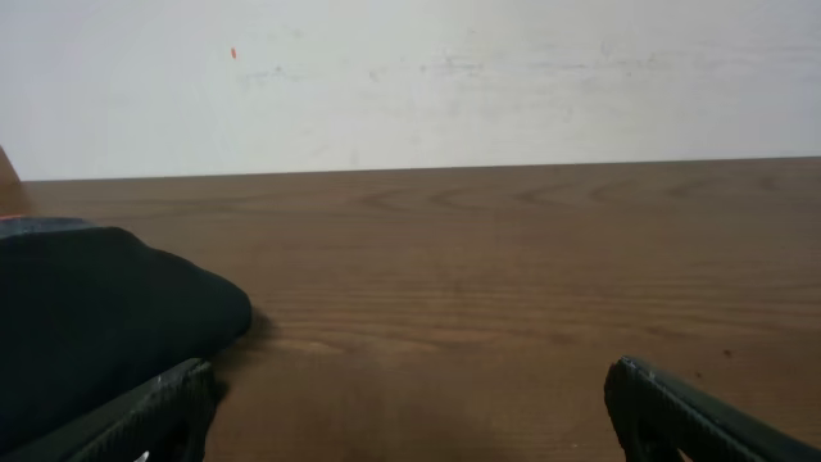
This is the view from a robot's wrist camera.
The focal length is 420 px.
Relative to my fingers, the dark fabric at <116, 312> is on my left.
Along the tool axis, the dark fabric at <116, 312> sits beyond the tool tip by 0.113 meters.
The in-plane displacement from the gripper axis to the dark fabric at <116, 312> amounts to 0.163 meters left and 0.067 meters down.
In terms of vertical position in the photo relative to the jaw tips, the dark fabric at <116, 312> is further up.
